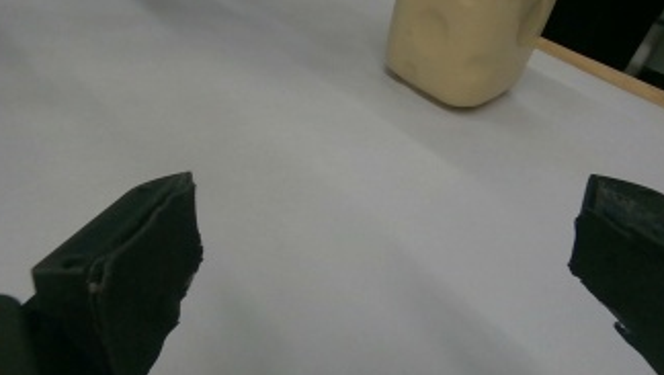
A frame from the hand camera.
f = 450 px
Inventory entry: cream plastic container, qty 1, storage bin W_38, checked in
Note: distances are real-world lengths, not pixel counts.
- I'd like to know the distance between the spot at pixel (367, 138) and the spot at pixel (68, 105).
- around 16.9 cm
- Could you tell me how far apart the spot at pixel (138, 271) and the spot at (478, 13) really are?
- around 24.5 cm
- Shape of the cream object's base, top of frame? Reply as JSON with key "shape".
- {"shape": "rounded square"}
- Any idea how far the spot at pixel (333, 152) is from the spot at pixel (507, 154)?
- around 11.0 cm
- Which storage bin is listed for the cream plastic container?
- The listed storage bin is W_38.
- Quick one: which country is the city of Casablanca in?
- Casablanca is in Morocco.
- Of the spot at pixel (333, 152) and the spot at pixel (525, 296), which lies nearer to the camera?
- the spot at pixel (525, 296)
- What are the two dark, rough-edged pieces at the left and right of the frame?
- gripper fingers
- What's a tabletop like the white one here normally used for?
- supporting objects
